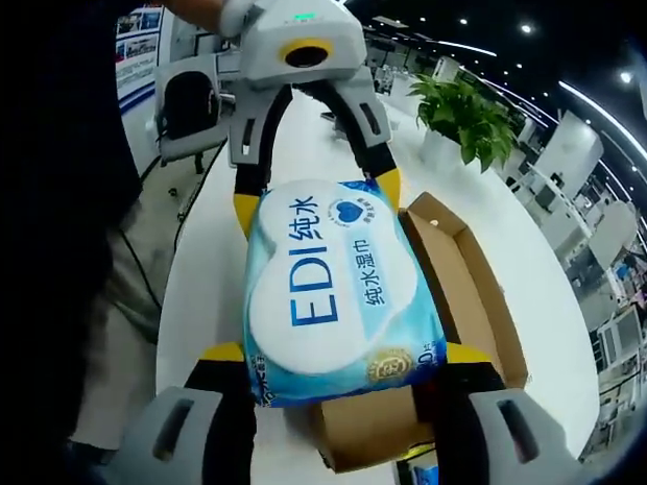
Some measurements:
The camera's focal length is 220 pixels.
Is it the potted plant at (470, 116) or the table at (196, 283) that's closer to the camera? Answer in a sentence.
In the depth comparison of the potted plant at (470, 116) and the table at (196, 283), the closer one is the table.
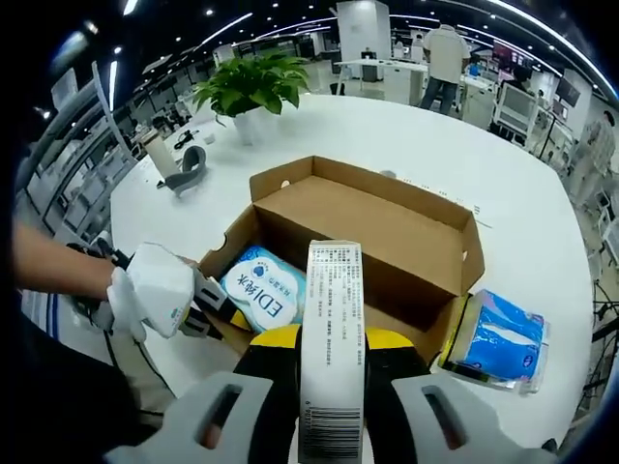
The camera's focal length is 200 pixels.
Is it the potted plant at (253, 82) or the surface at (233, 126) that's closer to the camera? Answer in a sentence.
In the depth comparison of the potted plant at (253, 82) and the surface at (233, 126), the closer one is the potted plant at (253, 82).
